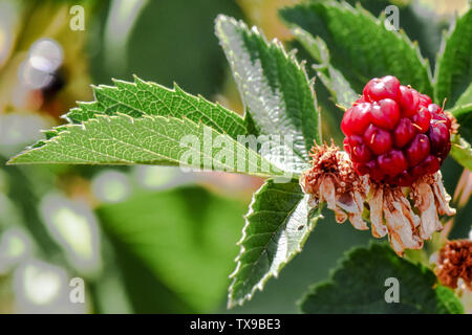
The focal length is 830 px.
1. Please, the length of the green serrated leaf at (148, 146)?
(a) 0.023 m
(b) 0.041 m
b
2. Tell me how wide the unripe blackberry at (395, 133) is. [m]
0.016 m
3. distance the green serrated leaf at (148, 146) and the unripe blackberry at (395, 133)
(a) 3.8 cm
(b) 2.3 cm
a
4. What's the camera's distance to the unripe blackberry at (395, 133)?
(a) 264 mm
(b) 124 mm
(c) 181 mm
b
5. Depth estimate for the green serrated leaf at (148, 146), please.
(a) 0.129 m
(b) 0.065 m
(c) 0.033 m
a
